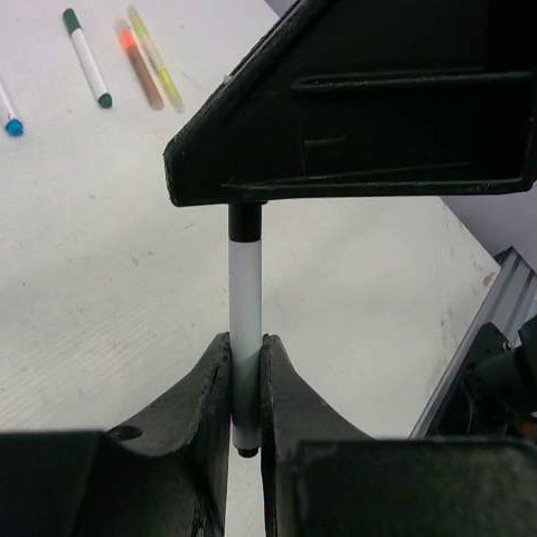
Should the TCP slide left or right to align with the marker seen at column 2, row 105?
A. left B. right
A
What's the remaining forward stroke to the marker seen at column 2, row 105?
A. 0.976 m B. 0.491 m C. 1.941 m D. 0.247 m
D
